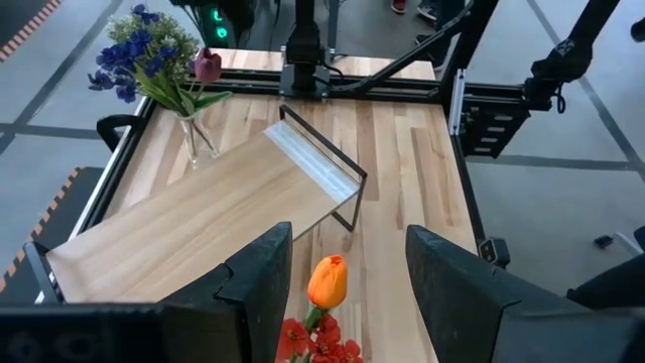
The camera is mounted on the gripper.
TCP to the dark red bloom @ (209, 59) along tool axis	36 cm
left or right from the gripper to the dark red bloom @ (209, 59)	Left
fingertip move to the orange bloom @ (328, 282)	1 cm left; 11 cm down; 13 cm forward
Wrist camera up/down from the gripper axis toward the dark red bloom @ (209, 59)	Up
